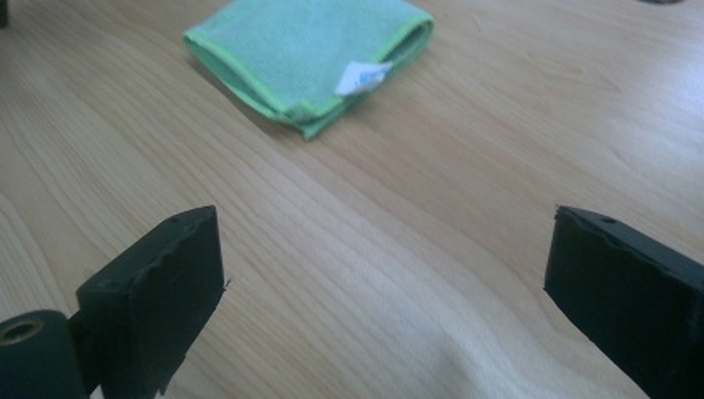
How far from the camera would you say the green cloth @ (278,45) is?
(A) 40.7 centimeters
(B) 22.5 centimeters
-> B
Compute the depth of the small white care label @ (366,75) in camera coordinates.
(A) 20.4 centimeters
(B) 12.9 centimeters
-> A
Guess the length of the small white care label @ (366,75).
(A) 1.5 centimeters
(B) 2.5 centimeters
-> B
